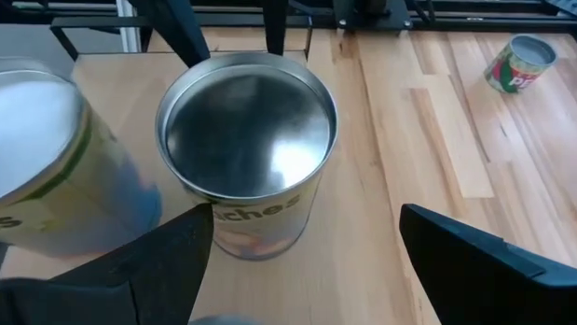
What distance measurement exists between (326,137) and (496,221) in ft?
1.160

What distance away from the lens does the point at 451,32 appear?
20.66 inches

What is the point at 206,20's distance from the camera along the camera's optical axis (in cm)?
48.9

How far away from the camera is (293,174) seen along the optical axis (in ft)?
0.327

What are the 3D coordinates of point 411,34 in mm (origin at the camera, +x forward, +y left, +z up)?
(515, -209, 218)

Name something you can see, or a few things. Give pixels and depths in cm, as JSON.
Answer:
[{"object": "pale-topped can", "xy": [43, 161], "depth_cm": 10.0}, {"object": "distant tilted can", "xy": [518, 62], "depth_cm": 42.3}, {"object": "steel-topped can", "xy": [248, 152], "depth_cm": 10.3}]

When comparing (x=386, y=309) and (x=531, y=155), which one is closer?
(x=386, y=309)

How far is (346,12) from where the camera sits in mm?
493

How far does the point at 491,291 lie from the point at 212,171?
0.265 ft

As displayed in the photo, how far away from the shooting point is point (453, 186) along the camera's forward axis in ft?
1.246

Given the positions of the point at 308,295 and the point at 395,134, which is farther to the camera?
the point at 395,134

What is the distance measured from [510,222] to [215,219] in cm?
38.2

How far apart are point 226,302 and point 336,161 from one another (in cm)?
25.1

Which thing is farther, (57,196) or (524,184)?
(524,184)

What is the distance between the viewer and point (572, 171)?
1.321 feet

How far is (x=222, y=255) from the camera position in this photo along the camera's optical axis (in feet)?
0.593

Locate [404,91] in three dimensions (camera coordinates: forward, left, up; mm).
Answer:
(451, -172, 106)

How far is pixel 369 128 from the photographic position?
41.5 cm
